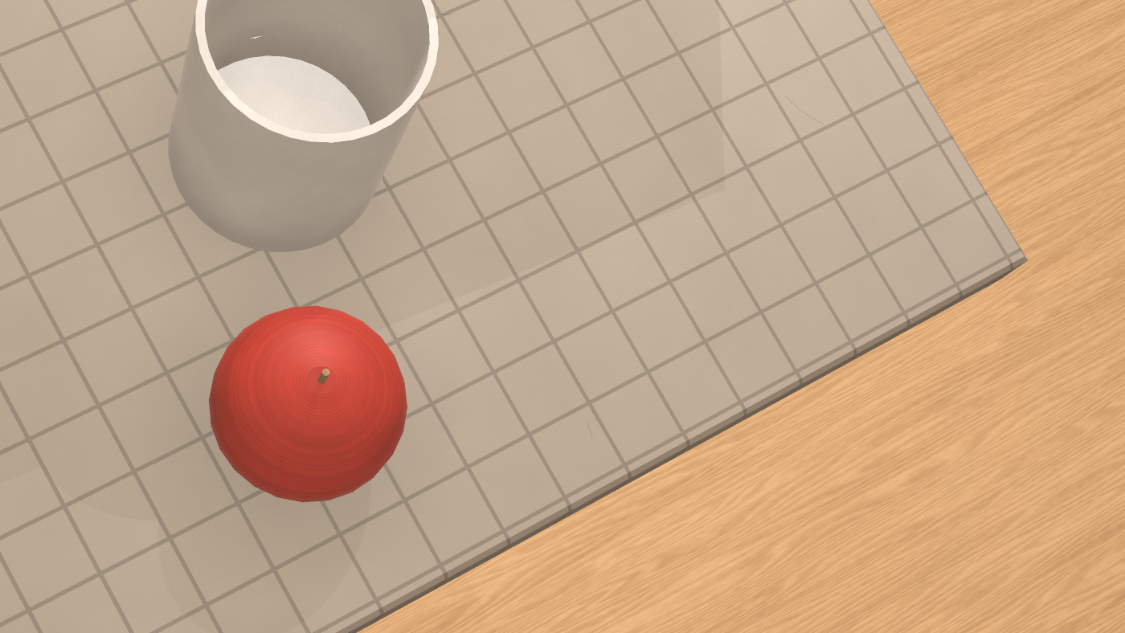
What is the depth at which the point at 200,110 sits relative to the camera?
72.8cm

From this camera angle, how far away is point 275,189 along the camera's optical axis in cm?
74.4

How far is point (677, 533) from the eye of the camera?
1486 millimetres

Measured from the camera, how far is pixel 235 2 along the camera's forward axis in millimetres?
761

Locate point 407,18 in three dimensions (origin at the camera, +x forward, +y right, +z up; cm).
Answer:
(74.6, -5.4, 10.3)

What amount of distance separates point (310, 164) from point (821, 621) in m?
0.857

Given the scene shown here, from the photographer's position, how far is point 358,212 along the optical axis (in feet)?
2.638

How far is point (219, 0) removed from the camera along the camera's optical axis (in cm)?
74.3

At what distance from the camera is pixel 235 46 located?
31.64 inches

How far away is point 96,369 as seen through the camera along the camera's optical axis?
776 mm

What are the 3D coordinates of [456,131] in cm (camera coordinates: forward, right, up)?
(83.8, -4.1, 7.2)

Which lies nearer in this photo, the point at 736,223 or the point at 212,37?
the point at 212,37

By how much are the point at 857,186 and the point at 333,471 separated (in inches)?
10.40

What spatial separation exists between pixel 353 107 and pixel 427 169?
0.037 metres

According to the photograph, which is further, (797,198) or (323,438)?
(797,198)

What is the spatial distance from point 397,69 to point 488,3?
0.096 metres

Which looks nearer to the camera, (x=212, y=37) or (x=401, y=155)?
(x=212, y=37)

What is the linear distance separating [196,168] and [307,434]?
110 millimetres

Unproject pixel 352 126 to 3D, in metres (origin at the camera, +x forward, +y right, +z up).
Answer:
(0.824, -0.080, 0.072)

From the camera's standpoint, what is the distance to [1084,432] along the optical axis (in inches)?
62.49

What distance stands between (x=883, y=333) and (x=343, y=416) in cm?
24.1

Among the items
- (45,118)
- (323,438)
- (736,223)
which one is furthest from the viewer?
(736,223)

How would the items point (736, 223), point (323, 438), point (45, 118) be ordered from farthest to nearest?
point (736, 223) > point (45, 118) > point (323, 438)
